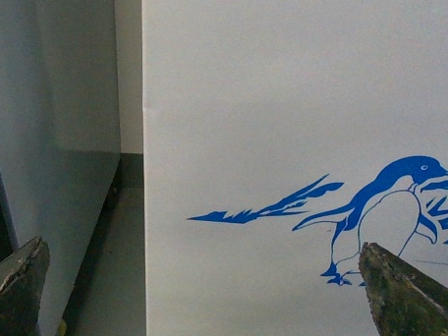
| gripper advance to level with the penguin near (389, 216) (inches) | 6.3 |
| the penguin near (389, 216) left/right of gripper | right |
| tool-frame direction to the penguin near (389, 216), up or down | down |
